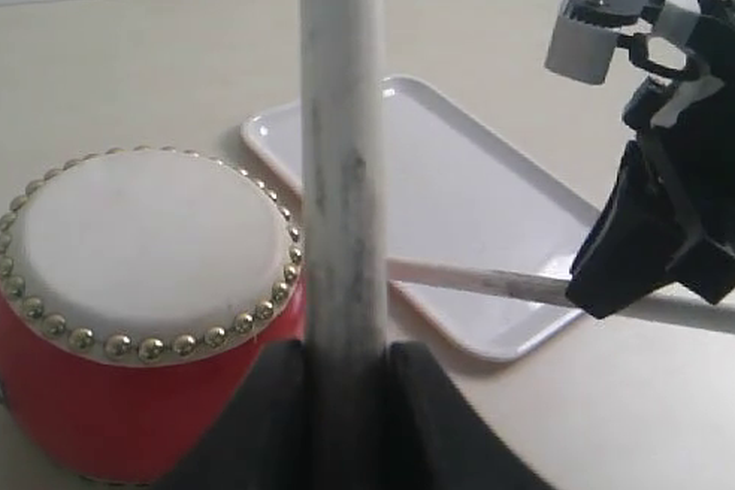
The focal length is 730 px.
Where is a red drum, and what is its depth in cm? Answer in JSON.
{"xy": [141, 278], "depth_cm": 28.1}
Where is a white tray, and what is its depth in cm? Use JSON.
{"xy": [469, 203], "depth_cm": 53.2}
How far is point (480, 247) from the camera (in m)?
0.50
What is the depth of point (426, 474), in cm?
8.1
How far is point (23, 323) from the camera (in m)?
0.27
